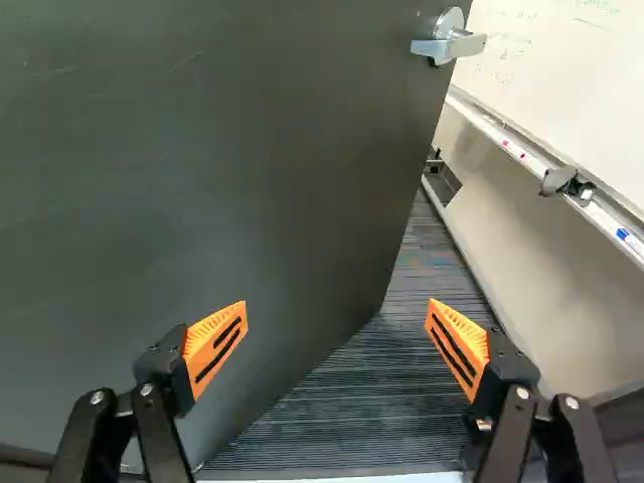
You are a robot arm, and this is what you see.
Which object, the whiteboard at pixel (564, 59) or the surface at (95, 437), has more distance to the camera?
Probably the whiteboard at pixel (564, 59).

Which object, the surface at (330, 128) or the surface at (341, 22), has more distance to the camera?
Probably the surface at (330, 128).

Which object, the surface at (464, 209) or the surface at (143, 412), has more distance to the camera?
Probably the surface at (464, 209).

